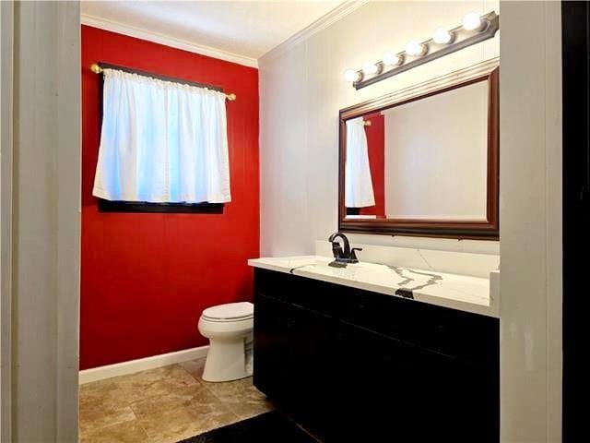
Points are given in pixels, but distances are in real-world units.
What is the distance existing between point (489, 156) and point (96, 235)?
251 cm

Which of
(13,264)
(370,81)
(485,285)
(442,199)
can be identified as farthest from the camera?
(370,81)

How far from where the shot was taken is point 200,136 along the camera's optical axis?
308 centimetres

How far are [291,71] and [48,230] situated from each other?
2.85 metres

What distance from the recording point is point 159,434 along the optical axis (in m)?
2.07

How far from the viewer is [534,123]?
2.17 ft

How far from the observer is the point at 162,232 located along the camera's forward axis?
300cm

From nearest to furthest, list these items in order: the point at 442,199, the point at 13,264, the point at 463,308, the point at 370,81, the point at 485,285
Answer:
the point at 13,264 → the point at 463,308 → the point at 485,285 → the point at 442,199 → the point at 370,81

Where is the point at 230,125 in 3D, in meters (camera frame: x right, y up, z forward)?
(-0.55, 0.81, 3.32)

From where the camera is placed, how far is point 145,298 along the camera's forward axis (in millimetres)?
2963

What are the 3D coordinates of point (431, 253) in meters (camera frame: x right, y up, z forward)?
(0.70, -0.16, 2.00)

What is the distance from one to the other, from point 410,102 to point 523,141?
62.0 inches

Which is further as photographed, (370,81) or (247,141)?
(247,141)

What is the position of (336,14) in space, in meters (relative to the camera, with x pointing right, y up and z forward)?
(0.27, 1.37, 2.60)

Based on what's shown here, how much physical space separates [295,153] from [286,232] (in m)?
0.62

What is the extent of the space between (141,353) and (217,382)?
68cm

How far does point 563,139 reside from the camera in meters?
0.62

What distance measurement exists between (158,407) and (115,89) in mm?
2121

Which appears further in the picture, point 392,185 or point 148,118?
point 148,118

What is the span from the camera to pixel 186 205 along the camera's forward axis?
10.1 feet

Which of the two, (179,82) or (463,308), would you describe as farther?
(179,82)

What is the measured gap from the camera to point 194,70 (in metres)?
3.13

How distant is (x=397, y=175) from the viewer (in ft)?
7.34
